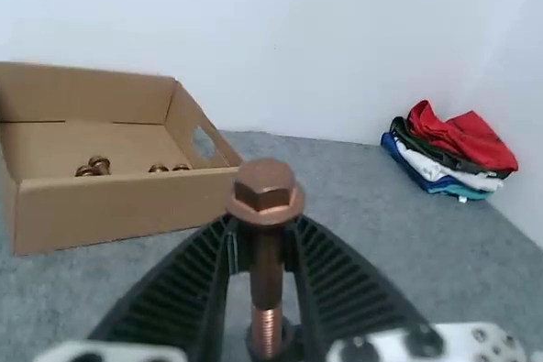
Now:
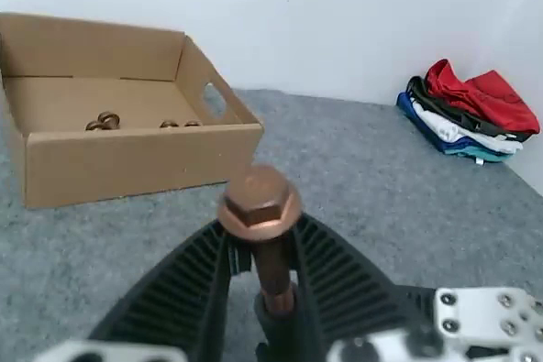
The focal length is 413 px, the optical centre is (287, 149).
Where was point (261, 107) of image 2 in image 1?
[248, 149]
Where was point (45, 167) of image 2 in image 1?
[36, 213]
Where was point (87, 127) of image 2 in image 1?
[77, 172]
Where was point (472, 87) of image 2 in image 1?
[452, 127]
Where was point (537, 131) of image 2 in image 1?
[515, 169]
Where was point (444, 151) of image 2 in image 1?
[427, 190]
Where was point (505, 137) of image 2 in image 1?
[486, 174]
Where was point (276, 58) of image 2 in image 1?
[263, 101]
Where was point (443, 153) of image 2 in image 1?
[426, 192]
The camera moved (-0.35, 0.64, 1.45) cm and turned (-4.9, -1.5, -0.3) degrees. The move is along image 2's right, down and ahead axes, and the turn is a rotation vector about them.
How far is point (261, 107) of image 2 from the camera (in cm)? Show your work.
In image 1: (248, 149)
Lens distortion: small
With the camera's turn undone = (248, 149) rotated by (4.9, 1.5, 0.3) degrees = (259, 113)
Shift in y = 113 − 107 = 6 px, too small to triangulate
Estimated depth ≈ 55.2 cm
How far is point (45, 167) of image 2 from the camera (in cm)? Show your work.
In image 1: (36, 213)
Lens distortion: small
With the camera's turn undone = (36, 213) rotated by (4.9, 1.5, 0.3) degrees = (53, 175)
Shift in x = 53 − 45 = 8 px, too small to triangulate
Estimated depth ≈ 28.2 cm
